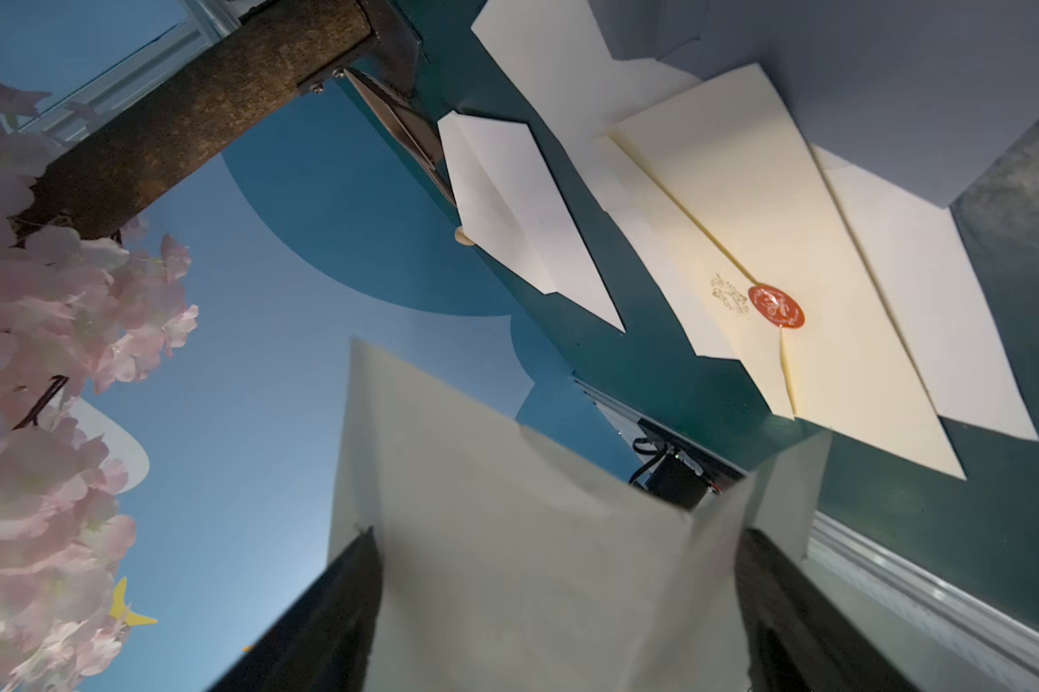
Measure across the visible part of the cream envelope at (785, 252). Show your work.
Real size ≈ 21.9 cm
Edge pixels: (680, 94), (928, 467)
Size in the image = √((928 - 680)² + (467 - 94)²) = 448 px
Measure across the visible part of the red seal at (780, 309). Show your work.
Real size ≈ 3.0 cm
Edge pixels: (755, 284), (798, 327)
Size in the image = √((798 - 755)² + (327 - 284)²) = 61 px
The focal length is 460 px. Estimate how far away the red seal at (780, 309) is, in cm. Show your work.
Distance from the camera = focal length · real size / size in the image = 460 · 3.0 / 61 = 22.6 cm
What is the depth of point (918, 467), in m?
0.246
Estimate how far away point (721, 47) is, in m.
0.159
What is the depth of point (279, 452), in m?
0.692
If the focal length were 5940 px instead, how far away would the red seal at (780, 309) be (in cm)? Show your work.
Distance from the camera = focal length · real size / size in the image = 5940 · 3.0 / 61 = 292.1 cm
